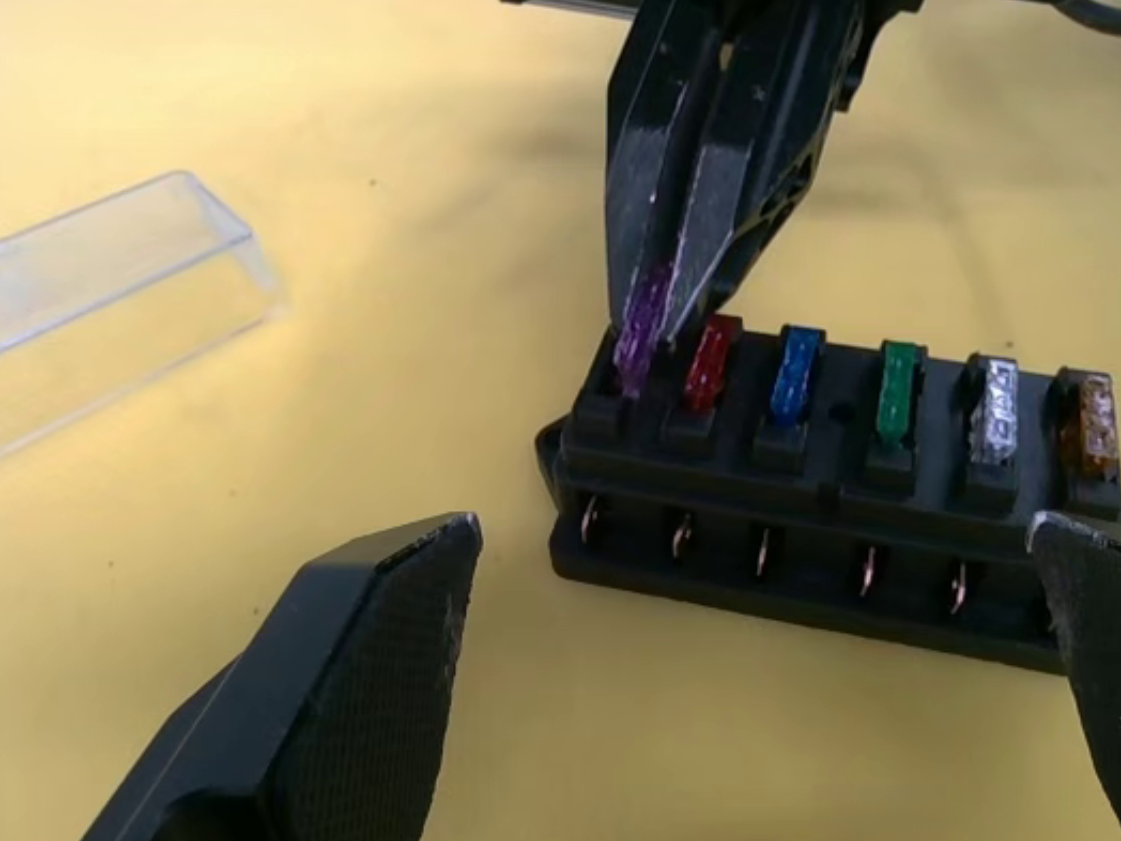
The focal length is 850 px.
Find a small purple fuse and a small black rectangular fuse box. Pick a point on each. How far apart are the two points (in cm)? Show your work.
Small purple fuse: pixel (638, 341), depth ≈ 14.0 cm
Small black rectangular fuse box: pixel (856, 491), depth ≈ 13.4 cm
Gap in the image plane ≈ 4.3 cm
Depth gap = 14.0 − 13.4 = 0.6 cm
Total distance = √(gap in the image plane² + depth gap²) = √(4.3² + 0.6²) = 4.3 cm
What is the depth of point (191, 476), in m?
0.17
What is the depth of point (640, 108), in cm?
12.5
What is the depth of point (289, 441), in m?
0.17
